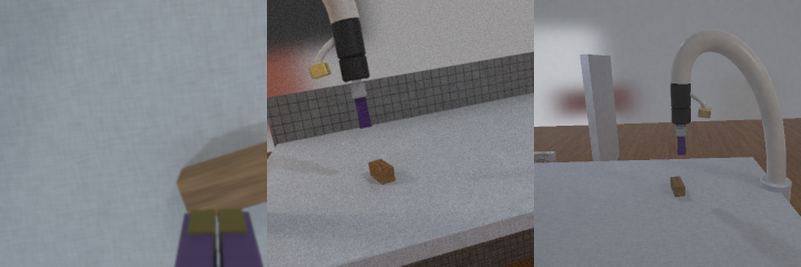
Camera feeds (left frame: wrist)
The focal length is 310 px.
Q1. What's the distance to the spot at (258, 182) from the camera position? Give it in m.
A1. 0.196 meters.

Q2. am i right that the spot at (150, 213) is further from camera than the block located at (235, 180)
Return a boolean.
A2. True

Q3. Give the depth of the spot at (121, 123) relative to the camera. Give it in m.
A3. 0.250 meters.

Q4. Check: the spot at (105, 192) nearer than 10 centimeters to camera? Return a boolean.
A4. False

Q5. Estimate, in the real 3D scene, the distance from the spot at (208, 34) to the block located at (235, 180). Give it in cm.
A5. 10.7 centimeters.

